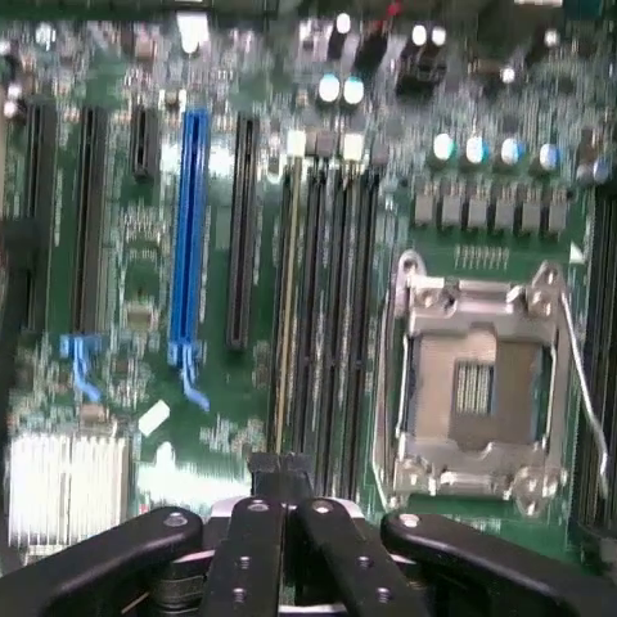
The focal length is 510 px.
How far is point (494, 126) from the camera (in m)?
0.202
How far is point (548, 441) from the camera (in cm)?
20.1
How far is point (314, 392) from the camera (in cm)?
20.3
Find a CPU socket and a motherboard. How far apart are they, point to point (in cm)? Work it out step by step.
CPU socket: pixel (478, 427), depth ~ 20.2 cm
Motherboard: pixel (310, 228), depth ~ 20.1 cm
Difference in the image plane ~ 10.4 cm
Depth difference = 20.2 - 20.1 = 0.1 cm
Straight-line distance = sqrt(difference in the image plane**2 + depth difference**2) = sqrt(10.4**2 + 0.1**2) = 10.4 cm
